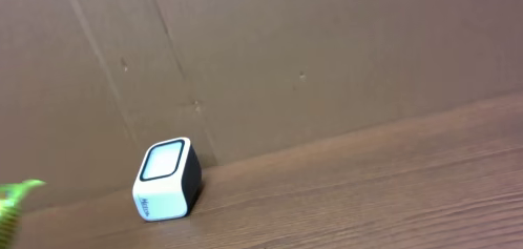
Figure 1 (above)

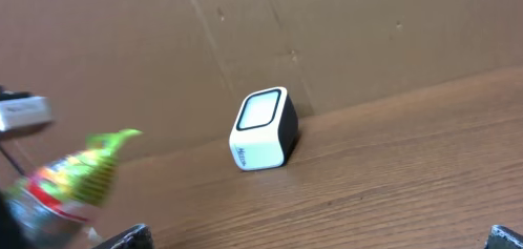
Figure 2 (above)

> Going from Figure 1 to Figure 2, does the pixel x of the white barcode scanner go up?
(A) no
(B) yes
B
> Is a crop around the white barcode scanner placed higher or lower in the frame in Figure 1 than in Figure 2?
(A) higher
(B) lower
B
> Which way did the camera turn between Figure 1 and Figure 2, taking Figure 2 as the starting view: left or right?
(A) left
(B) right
B
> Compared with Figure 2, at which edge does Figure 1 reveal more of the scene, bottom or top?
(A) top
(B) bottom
A
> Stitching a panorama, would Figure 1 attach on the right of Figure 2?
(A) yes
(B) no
A
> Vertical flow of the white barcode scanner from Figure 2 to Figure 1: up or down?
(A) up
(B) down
B
